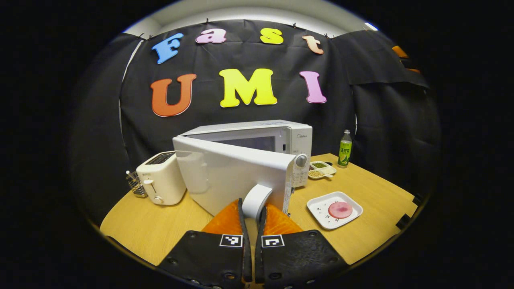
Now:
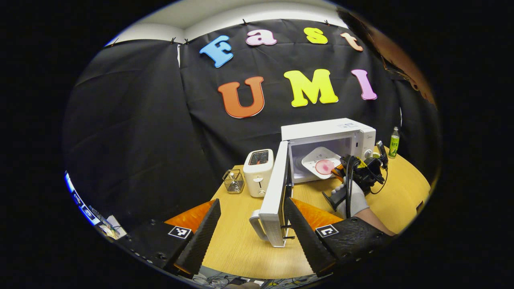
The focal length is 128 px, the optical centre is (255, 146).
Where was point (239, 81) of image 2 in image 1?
[172, 78]
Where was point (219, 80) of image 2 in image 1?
[155, 77]
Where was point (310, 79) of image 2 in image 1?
[247, 78]
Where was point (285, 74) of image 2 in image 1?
[220, 72]
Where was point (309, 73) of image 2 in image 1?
[248, 72]
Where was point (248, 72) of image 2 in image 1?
[184, 69]
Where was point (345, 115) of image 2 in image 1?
[281, 118]
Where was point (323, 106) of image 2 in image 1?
[258, 107]
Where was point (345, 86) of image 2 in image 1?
[289, 88]
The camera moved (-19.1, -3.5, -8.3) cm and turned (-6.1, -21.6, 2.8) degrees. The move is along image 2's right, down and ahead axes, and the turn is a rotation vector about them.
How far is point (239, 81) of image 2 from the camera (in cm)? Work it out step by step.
Same point in image 1: (172, 78)
Lens distortion: too large to triangulate
Estimated depth ~ 73.2 cm
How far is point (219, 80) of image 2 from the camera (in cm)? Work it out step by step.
Same point in image 1: (155, 77)
Lens distortion: too large to triangulate
Estimated depth ~ 73.5 cm
